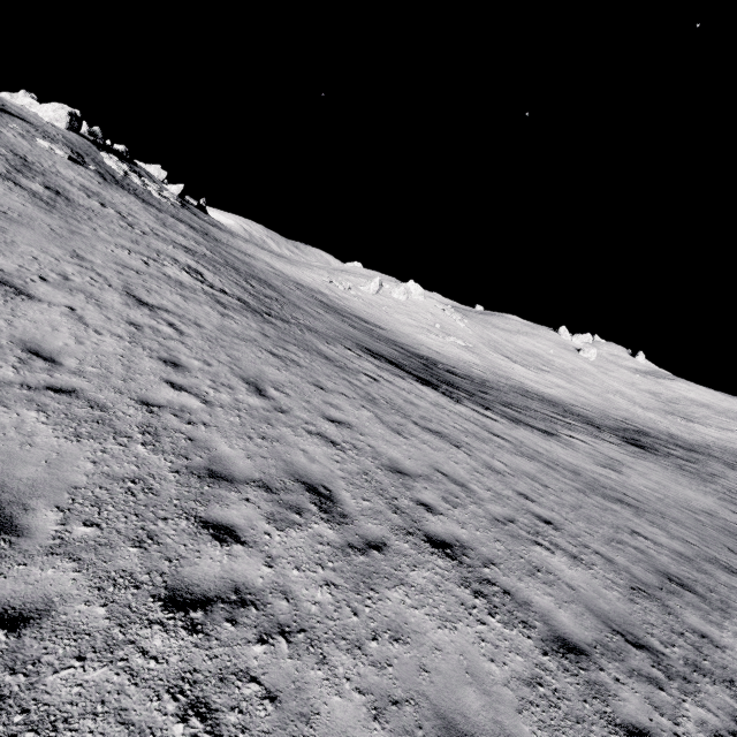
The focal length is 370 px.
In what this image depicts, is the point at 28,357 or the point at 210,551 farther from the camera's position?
the point at 28,357

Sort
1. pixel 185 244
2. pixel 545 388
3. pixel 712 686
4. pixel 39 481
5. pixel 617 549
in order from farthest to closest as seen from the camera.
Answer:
pixel 545 388
pixel 185 244
pixel 617 549
pixel 712 686
pixel 39 481

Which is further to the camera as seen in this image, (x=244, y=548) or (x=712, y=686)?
(x=712, y=686)

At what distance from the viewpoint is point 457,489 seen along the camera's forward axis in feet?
28.7

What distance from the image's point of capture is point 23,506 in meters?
4.07

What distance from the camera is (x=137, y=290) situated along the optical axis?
12406 millimetres

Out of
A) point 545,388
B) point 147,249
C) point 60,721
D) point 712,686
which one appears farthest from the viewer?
point 545,388

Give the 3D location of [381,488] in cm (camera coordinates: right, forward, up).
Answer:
(27, 740, -242)

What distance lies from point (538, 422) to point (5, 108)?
47.4 m

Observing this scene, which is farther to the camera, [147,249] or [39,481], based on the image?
[147,249]

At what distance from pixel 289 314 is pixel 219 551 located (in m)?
16.3

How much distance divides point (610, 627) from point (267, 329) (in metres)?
13.4

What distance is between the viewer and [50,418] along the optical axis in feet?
17.9

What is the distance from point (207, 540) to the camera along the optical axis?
15.1ft

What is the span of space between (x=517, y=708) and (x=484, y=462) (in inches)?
293

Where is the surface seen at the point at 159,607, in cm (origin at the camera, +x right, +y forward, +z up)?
(-208, 366, -238)

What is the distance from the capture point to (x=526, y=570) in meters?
6.76

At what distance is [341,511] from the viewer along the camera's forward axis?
6.20 m

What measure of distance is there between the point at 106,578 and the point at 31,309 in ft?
24.7

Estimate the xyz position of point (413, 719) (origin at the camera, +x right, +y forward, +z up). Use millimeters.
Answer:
(449, 3635, -3459)

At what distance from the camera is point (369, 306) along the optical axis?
45.0 metres

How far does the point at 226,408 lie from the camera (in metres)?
7.85

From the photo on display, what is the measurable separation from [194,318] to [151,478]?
8.31 meters
